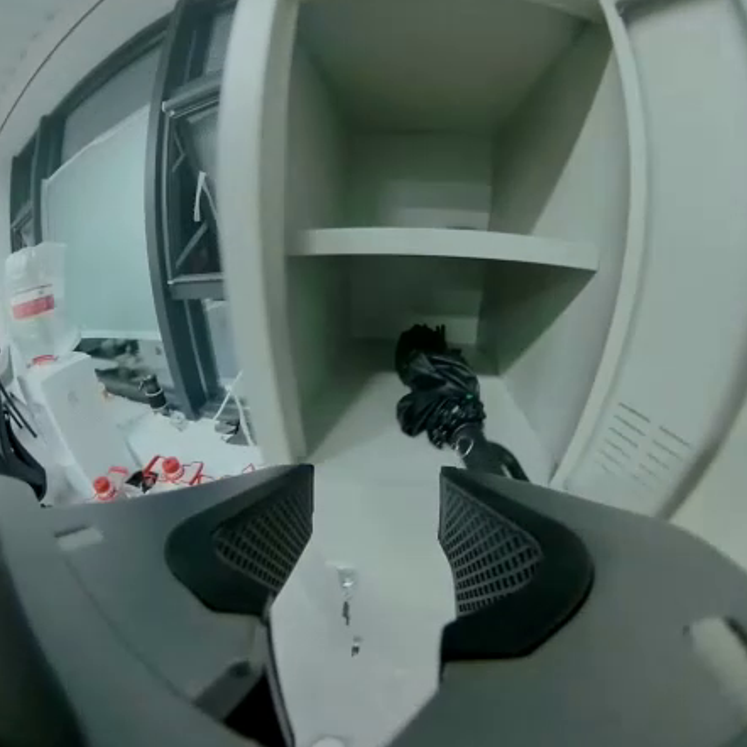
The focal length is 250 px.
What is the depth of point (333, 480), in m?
0.219
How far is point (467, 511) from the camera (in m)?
0.071
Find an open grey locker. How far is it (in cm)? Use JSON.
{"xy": [430, 244], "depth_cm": 18.6}
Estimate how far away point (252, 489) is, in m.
0.063
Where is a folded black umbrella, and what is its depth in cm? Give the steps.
Location: (438, 389)
Opposite edges: (407, 434), (481, 396)
Apparent size = √((481 - 407)² + (434 - 396)²) = 83 px
Physical size ≈ 9.0 cm
Depth = focal length · physical size / apparent size = 250 · 9.0 / 83 = 27.1 cm
